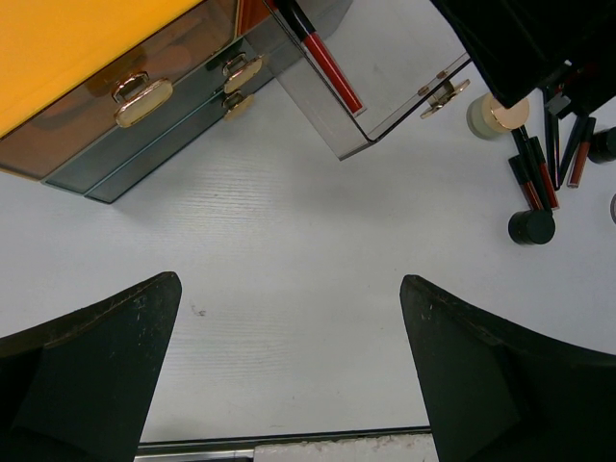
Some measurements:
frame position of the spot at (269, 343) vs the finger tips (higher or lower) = lower
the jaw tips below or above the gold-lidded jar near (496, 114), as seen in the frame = below
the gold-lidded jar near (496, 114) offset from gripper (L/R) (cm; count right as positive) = 23.4
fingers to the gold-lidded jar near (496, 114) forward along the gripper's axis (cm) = 31.8
